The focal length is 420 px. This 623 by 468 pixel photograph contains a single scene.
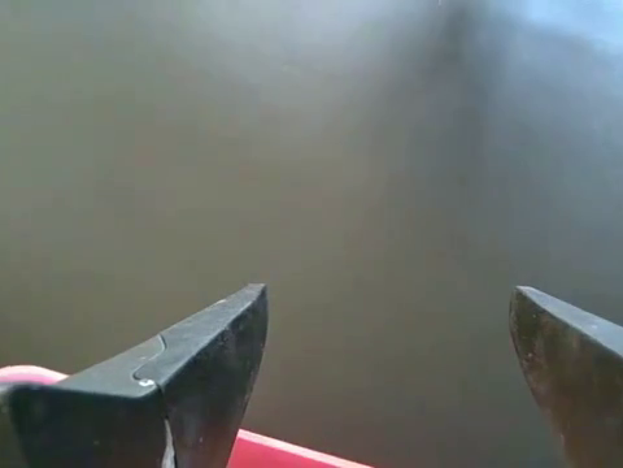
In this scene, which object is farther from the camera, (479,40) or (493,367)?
(479,40)

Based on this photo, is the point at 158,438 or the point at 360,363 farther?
the point at 360,363

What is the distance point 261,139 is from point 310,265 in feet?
0.264

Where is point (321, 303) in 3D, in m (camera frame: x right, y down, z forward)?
(0.005, 0.033, 0.202)

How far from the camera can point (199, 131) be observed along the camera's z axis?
9.62 inches

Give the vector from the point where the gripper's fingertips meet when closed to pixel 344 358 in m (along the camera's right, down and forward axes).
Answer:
(-0.004, 0.037, 0.084)

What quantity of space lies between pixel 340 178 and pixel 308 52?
93 mm

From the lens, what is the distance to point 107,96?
256 mm

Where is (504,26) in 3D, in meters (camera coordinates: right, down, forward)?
(0.130, -0.140, 0.272)

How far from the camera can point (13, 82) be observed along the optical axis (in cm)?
26.2

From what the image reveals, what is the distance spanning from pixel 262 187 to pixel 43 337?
124 mm

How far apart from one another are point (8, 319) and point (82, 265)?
38 mm

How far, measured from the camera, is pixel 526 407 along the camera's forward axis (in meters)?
0.180

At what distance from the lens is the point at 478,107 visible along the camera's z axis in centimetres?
24.6

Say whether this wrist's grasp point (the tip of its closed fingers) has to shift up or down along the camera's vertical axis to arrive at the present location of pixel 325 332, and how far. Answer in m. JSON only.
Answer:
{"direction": "down", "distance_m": 0.026}

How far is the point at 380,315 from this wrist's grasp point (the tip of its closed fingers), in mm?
94

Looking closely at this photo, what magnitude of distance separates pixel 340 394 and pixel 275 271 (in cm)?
6.6

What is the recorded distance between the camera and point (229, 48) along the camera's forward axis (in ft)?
0.883

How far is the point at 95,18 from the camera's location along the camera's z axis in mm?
282

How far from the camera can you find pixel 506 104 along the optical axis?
0.808 feet

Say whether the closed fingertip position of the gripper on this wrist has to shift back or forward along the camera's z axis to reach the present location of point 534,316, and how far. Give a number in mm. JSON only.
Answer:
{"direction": "back", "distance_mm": 20}

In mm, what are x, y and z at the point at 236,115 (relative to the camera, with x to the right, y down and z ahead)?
(-43, -69, 248)

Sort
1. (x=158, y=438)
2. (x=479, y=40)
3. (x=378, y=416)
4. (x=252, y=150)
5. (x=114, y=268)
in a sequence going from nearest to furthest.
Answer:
(x=158, y=438) < (x=378, y=416) < (x=114, y=268) < (x=252, y=150) < (x=479, y=40)

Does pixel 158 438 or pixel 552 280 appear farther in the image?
pixel 552 280

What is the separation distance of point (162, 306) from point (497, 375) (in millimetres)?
160

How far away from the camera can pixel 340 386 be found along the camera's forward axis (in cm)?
18.7

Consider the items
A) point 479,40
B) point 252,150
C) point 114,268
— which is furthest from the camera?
point 479,40
